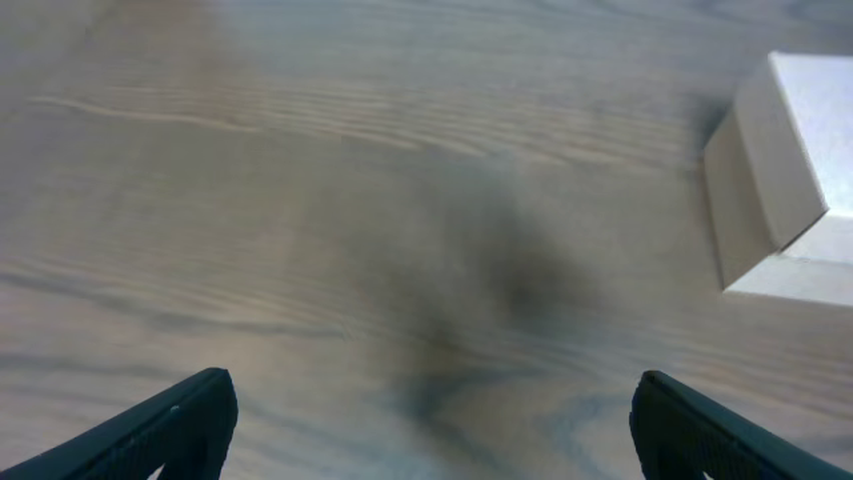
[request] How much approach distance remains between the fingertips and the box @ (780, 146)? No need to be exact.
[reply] 0.19 m
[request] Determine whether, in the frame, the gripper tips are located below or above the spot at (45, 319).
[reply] Below
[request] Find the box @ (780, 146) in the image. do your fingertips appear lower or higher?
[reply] Lower
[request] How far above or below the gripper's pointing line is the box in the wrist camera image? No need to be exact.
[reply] Up 0.01 m
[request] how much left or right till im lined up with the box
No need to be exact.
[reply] Right 0.21 m
